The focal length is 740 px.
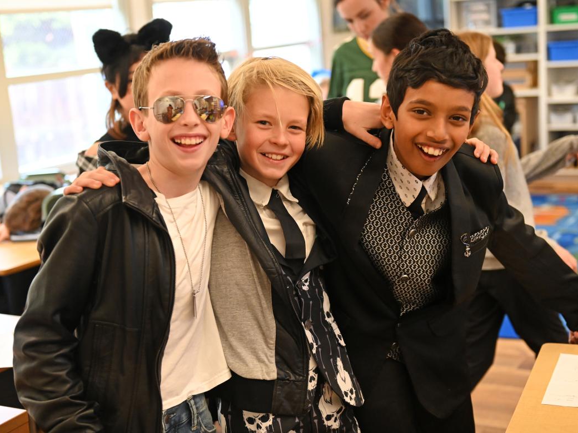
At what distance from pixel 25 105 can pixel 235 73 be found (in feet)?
12.2

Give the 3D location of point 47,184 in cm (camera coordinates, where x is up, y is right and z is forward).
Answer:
(16, -120, 365)

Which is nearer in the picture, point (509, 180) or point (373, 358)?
point (373, 358)

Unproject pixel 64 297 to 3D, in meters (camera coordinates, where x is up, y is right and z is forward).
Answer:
(-0.15, -0.41, 1.35)

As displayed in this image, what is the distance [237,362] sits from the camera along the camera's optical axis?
61.0 inches

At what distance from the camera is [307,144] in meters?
1.72

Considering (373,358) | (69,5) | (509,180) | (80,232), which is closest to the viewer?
(80,232)

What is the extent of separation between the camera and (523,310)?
2572 mm

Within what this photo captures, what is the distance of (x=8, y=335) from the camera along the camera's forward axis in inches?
81.6

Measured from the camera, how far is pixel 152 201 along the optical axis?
1.43m

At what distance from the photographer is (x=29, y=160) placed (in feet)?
16.6

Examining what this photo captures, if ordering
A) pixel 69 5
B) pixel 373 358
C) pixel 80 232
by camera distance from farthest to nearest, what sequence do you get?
1. pixel 69 5
2. pixel 373 358
3. pixel 80 232

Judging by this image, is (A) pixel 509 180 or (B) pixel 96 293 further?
(A) pixel 509 180

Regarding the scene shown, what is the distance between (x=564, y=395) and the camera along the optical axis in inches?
61.2

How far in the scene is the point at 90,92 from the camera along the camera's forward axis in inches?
216

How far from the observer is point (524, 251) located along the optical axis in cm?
187

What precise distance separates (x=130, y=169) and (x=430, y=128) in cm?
65

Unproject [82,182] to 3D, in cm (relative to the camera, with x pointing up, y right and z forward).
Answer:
(6, -40, 142)

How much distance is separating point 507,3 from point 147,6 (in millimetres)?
4005

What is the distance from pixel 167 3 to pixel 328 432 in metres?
4.96

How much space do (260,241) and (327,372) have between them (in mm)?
323

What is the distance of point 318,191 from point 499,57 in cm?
217

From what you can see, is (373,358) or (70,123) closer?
(373,358)
